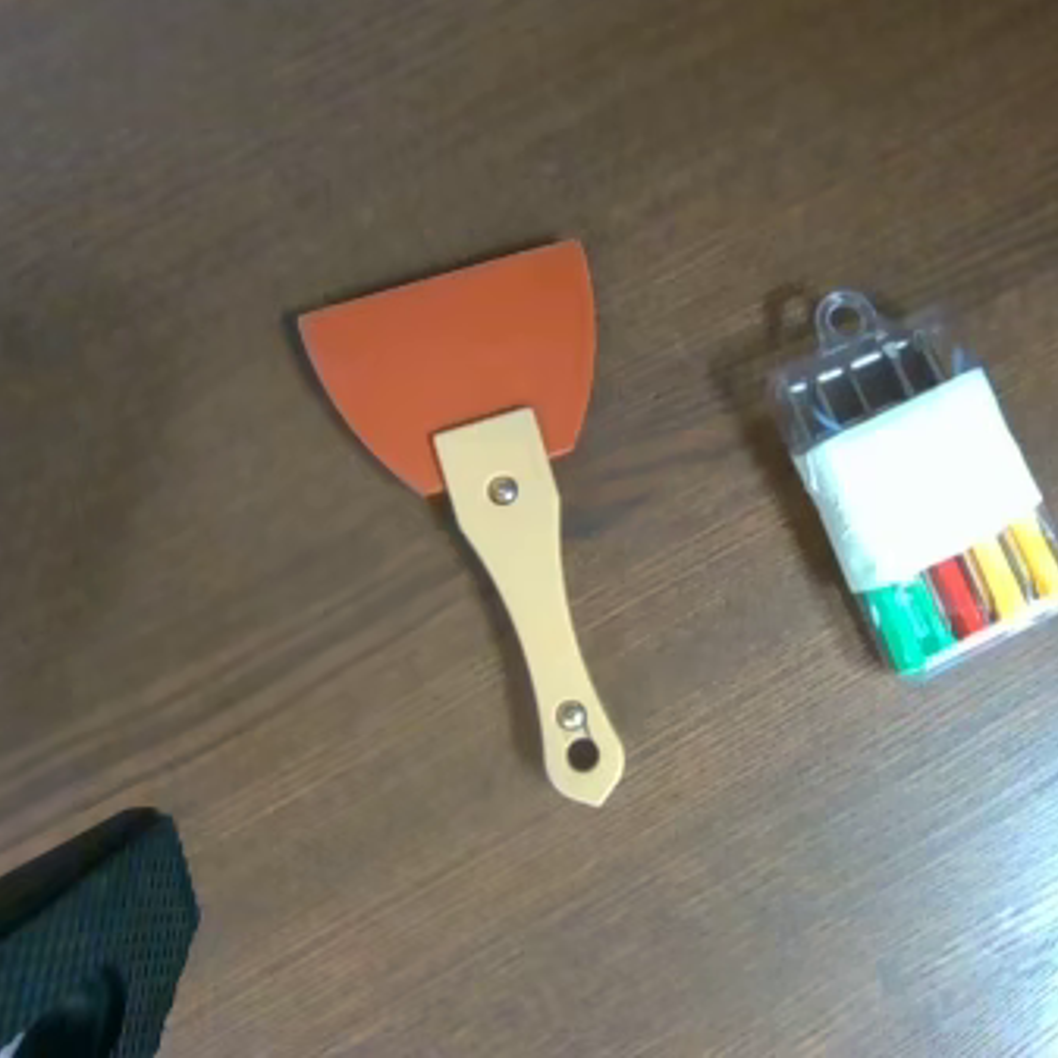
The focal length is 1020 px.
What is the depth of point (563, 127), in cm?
37.2
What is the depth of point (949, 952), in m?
0.335
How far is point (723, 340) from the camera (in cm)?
36.3
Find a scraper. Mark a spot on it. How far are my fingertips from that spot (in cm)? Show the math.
Where the fingertips would meet: at (663, 864), depth: about 9.5 cm
Scraper: at (456, 353), depth: about 34.2 cm
Ahead = object depth - fingertip depth = 34.2 - 9.5 = 24.7 cm
Right of the fingertips: about -7.0 cm
Down from the fingertips: about -8.1 cm
Distance = sqrt(ahead^2 + right^2 + down^2) = sqrt(24.7^2 + (-7.0)^2 + (-8.1)^2) = 26.9 cm
